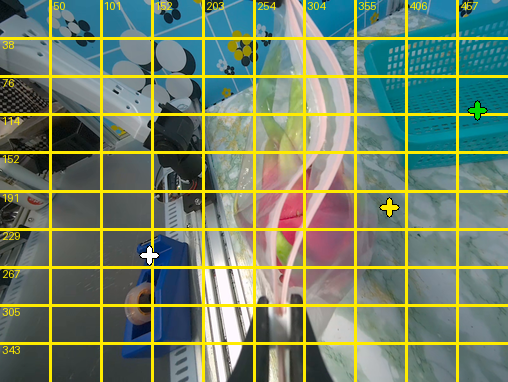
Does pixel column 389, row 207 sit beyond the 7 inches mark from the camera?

yes

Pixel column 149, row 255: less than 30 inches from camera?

yes

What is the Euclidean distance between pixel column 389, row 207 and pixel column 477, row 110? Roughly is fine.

approx 10 inches

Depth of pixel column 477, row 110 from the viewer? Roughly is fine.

Approximately 14 inches.

